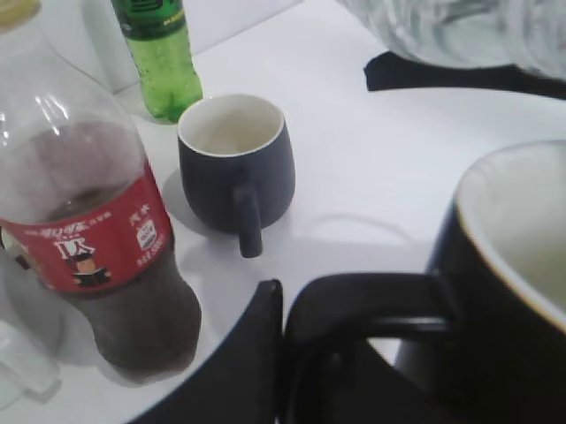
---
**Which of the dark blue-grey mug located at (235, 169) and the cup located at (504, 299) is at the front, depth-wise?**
The cup

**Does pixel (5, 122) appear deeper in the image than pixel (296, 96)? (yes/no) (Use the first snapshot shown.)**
No

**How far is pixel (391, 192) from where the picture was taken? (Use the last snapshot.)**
0.374 meters

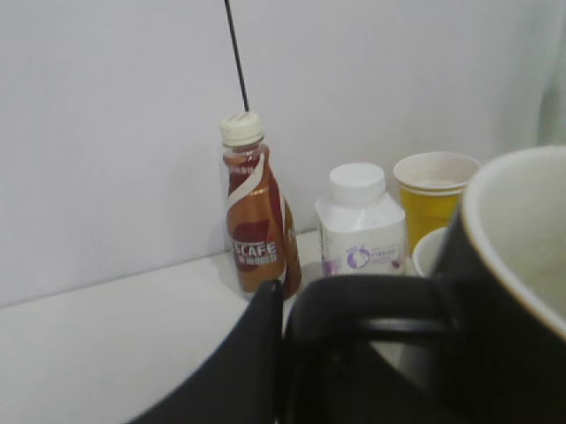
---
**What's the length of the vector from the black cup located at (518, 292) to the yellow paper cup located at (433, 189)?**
0.302 meters

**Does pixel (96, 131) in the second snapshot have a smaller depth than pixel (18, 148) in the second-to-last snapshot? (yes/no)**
No

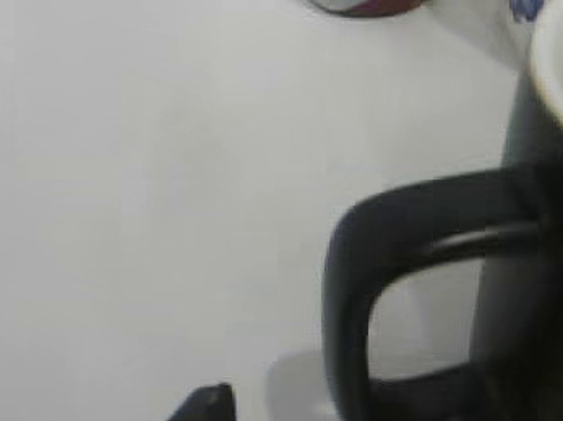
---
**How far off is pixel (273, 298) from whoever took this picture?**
0.194 meters

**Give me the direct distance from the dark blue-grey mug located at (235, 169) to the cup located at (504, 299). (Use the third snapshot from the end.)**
0.236 meters

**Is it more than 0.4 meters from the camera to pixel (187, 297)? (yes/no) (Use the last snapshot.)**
No

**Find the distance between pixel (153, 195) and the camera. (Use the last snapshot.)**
0.231 meters

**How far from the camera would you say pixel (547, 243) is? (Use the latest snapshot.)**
0.107 meters

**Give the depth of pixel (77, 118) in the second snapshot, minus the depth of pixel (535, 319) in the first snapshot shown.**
0.317 meters

